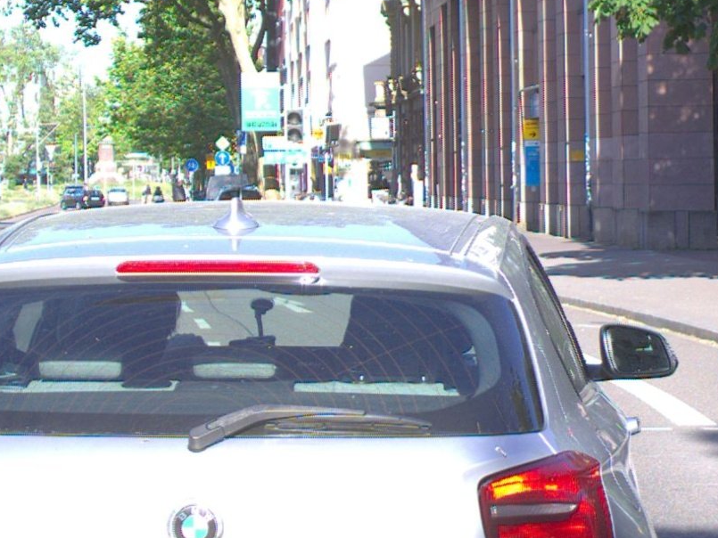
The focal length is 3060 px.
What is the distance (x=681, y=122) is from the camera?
192 feet

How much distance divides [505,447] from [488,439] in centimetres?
4

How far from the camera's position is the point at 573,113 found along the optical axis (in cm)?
7540

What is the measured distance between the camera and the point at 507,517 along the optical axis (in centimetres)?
576

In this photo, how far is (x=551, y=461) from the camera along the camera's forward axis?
5.75 m

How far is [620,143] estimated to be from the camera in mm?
66639

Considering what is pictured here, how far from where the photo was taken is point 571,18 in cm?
7529

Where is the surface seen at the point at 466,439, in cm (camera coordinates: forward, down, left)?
(565, 31, -20)

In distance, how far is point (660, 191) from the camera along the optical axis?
205 ft

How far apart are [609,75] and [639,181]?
6060 millimetres

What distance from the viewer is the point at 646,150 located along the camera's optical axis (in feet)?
206

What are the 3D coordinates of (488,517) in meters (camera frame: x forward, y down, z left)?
(5.67, 0.46, -0.24)

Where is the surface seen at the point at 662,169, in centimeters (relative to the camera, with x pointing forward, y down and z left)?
(6234, -203, -620)

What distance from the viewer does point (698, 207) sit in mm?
58542
